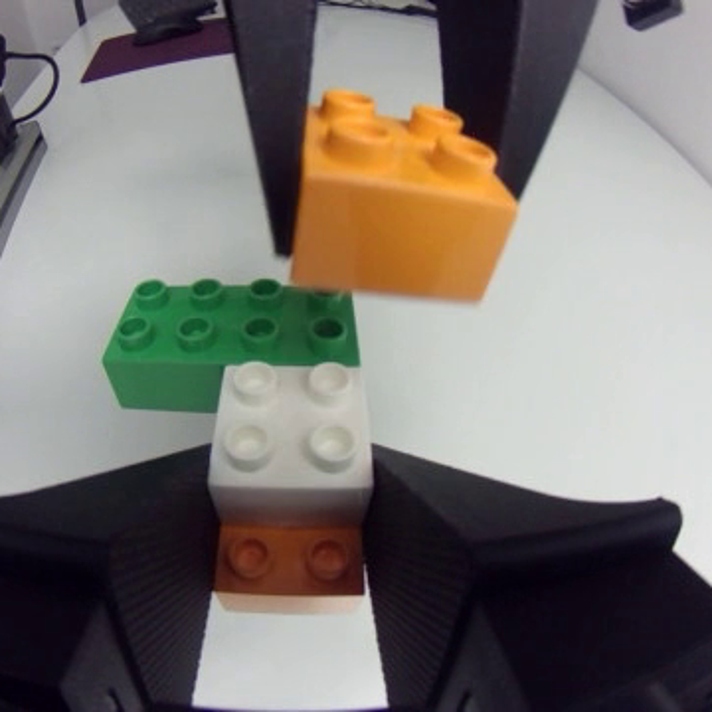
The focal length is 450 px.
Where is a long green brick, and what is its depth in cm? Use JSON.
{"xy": [202, 327], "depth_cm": 11.4}
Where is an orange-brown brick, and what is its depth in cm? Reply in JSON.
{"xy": [408, 206], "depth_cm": 5.6}
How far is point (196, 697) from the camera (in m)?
0.150
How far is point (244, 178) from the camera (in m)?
0.363
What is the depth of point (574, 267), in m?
0.304
